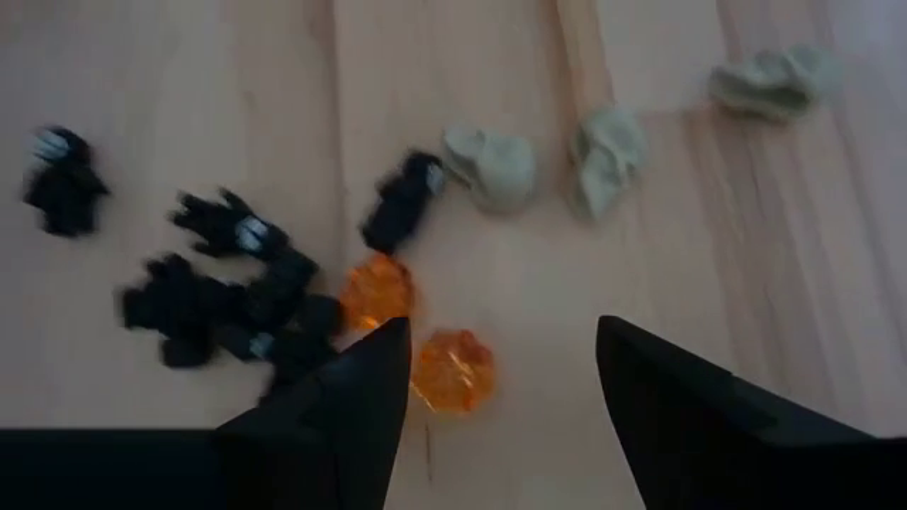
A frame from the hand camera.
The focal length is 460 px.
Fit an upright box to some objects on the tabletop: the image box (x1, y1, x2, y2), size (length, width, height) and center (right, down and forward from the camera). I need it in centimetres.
1. beige rubber piece: [444, 126, 537, 214], [3.0, 2.1, 1.7], [1.0, -2.5, 14.2] cm
2. beige rubber piece: [567, 108, 648, 221], [3.1, 2.0, 1.6], [4.4, -2.7, 14.2] cm
3. beige rubber piece: [709, 45, 840, 122], [3.3, 1.8, 1.8], [10.0, -5.3, 14.7] cm

